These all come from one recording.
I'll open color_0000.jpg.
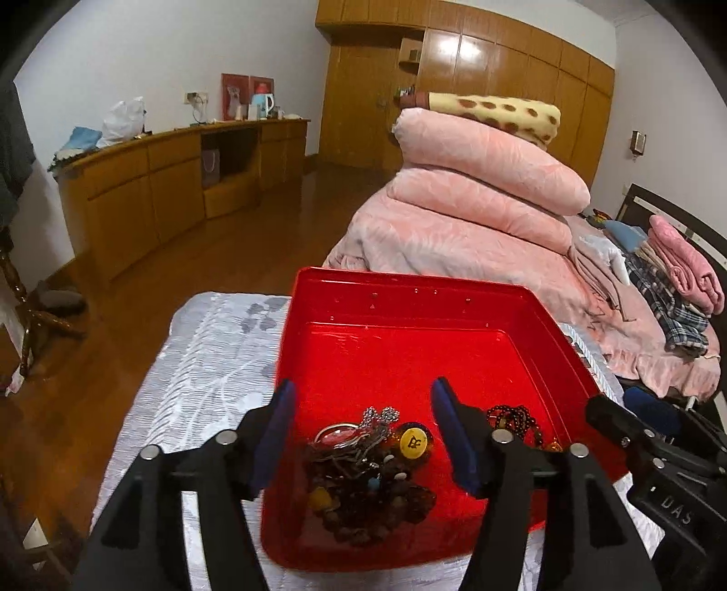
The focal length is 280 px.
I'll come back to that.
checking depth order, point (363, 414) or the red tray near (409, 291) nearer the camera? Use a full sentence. Weighing point (363, 414) against the red tray near (409, 291) for camera distance, the nearer is point (363, 414).
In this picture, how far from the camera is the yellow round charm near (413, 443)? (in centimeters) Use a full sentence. The yellow round charm near (413, 443) lies at roughly 18.6 cm from the camera.
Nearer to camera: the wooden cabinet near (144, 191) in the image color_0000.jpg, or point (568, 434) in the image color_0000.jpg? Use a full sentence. Looking at the wooden cabinet near (144, 191) in the image color_0000.jpg and point (568, 434) in the image color_0000.jpg, the camera sits closer to point (568, 434) in the image color_0000.jpg.
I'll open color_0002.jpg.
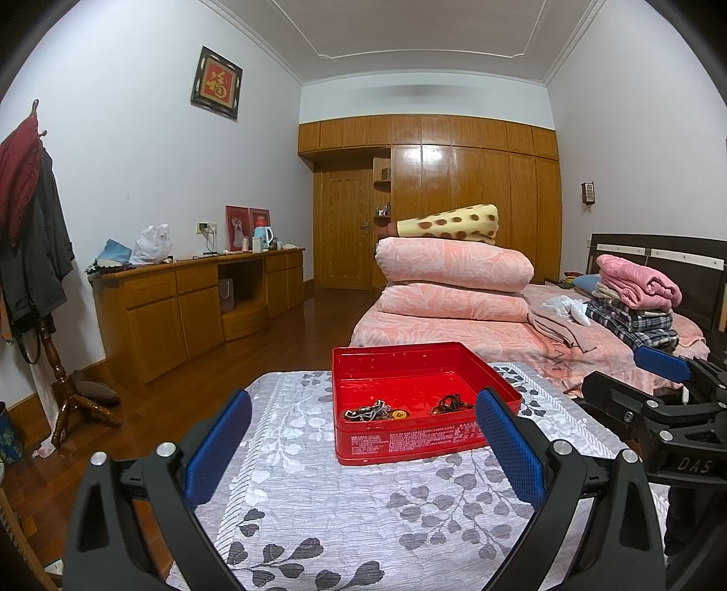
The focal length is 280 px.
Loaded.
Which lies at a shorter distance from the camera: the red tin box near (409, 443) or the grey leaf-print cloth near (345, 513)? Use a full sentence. Between the red tin box near (409, 443) and the grey leaf-print cloth near (345, 513), the one closer to the camera is the grey leaf-print cloth.
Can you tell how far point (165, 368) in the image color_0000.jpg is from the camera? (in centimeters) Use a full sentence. From where the picture was taken, point (165, 368) in the image color_0000.jpg is about 20.7 cm away.
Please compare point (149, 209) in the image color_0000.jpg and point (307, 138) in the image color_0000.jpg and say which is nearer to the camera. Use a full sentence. Between point (149, 209) in the image color_0000.jpg and point (307, 138) in the image color_0000.jpg, the one that comes first in depth is point (149, 209) in the image color_0000.jpg.
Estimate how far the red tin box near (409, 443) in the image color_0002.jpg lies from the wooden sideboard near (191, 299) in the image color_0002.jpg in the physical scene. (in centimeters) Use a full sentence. The 3D distance between the wooden sideboard near (191, 299) in the image color_0002.jpg and the red tin box near (409, 443) in the image color_0002.jpg comes to 164.5 cm.
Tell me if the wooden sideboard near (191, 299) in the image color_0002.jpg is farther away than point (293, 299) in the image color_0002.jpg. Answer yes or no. No.
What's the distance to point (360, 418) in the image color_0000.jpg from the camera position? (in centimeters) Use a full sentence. In camera coordinates, point (360, 418) in the image color_0000.jpg has a depth of 21.1 cm.
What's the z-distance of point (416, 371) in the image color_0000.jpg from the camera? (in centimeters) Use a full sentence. The picture puts point (416, 371) in the image color_0000.jpg at a depth of 25.7 cm.
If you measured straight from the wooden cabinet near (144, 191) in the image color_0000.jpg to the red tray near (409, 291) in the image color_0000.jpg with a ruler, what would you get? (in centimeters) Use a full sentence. The distance of the wooden cabinet near (144, 191) in the image color_0000.jpg from the red tray near (409, 291) in the image color_0000.jpg is about 142.9 cm.
